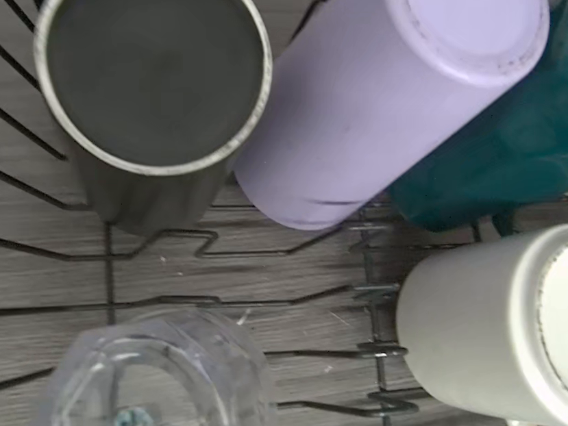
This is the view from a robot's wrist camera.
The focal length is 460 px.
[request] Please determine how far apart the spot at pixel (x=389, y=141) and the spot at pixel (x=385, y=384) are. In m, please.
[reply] That's roughly 0.161 meters.
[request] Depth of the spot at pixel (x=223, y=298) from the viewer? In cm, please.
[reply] 26.4 centimeters or so.
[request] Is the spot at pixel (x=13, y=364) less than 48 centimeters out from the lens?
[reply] Yes.
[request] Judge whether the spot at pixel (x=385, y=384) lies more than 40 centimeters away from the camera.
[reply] No.
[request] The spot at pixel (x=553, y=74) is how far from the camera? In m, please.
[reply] Maybe 0.200 meters.
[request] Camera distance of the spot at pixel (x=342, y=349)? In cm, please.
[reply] It's about 28.6 centimeters away.
